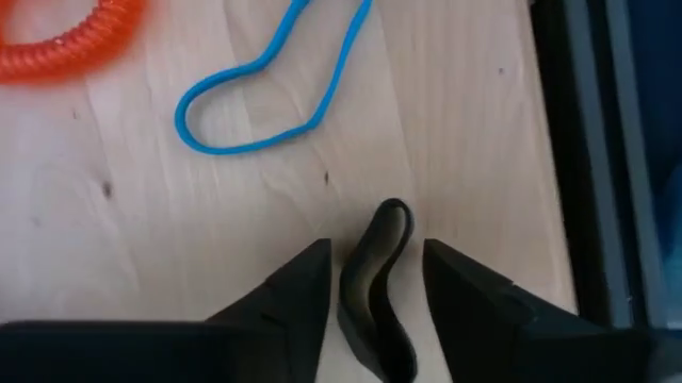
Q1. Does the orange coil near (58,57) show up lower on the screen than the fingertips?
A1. No.

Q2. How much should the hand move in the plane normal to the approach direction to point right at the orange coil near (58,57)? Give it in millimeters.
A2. Go 94 mm left and 59 mm up.

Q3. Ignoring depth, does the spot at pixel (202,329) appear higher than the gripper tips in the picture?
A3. No.

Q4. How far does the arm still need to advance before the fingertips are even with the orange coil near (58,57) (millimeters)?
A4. The orange coil near (58,57) is 11 mm ahead.

